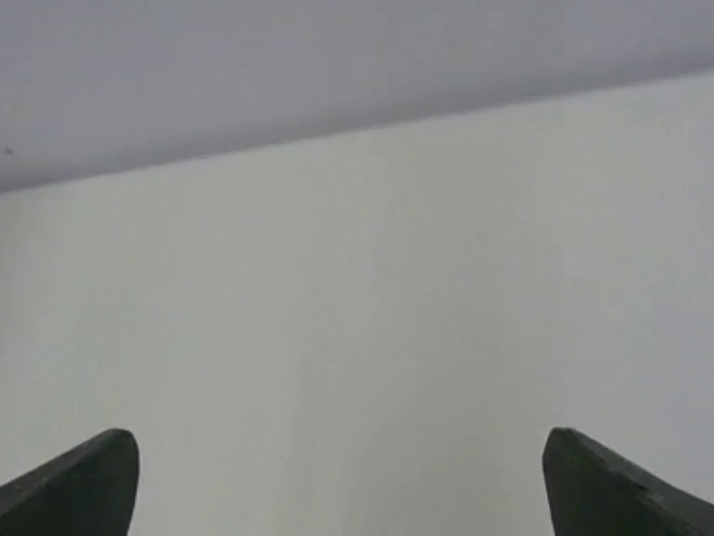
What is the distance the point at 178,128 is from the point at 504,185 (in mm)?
272

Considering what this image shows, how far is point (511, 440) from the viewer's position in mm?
401

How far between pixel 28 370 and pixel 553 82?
0.442m

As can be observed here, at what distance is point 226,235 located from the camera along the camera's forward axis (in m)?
0.546

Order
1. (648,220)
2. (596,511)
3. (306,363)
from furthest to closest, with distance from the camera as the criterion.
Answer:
1. (306,363)
2. (648,220)
3. (596,511)

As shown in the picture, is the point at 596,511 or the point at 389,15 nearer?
the point at 596,511

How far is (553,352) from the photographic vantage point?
417 mm

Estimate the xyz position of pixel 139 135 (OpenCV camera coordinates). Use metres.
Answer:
(-0.179, -0.108, 0.608)

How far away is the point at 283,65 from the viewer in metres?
0.520

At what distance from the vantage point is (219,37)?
50.2cm

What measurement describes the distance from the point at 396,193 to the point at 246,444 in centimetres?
19.8

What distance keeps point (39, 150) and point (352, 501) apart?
0.428m

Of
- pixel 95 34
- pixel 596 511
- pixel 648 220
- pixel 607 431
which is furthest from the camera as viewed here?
pixel 95 34

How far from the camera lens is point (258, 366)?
1.582ft

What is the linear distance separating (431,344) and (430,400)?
0.036 meters

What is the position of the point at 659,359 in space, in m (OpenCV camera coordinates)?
(0.167, 0.050, 0.395)

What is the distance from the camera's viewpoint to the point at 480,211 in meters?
0.479

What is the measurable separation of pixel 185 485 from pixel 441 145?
0.287m

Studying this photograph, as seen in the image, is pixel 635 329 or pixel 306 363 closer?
pixel 635 329

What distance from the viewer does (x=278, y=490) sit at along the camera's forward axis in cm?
43.4

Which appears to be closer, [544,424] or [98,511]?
[98,511]

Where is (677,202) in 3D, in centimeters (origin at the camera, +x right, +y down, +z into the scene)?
(19.1, -3.9, 43.4)

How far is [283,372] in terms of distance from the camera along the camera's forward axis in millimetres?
473
